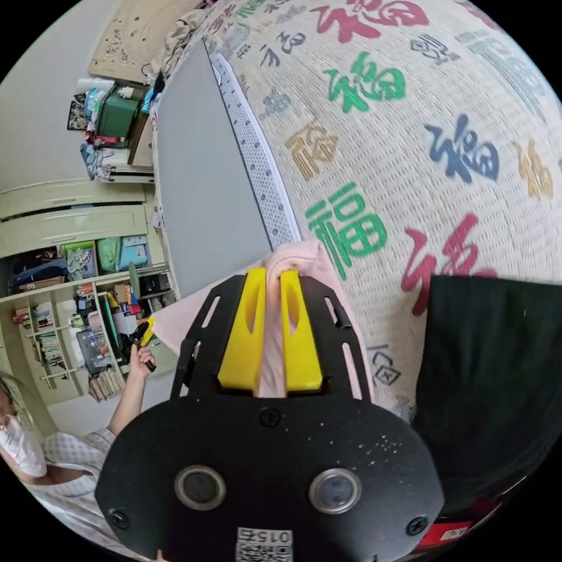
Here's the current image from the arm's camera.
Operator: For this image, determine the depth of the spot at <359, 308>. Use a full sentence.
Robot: The depth of the spot at <359, 308> is 0.7 feet.
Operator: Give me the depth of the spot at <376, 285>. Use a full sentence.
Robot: The spot at <376, 285> sits 0.7 feet from the camera.
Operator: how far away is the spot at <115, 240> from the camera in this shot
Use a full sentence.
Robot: Looking through the camera, the spot at <115, 240> is about 5.3 feet away.
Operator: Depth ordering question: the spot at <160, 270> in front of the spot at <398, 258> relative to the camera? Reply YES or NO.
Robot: NO.
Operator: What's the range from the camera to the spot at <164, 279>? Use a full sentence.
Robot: The image puts the spot at <164, 279> at a depth of 6.2 feet.
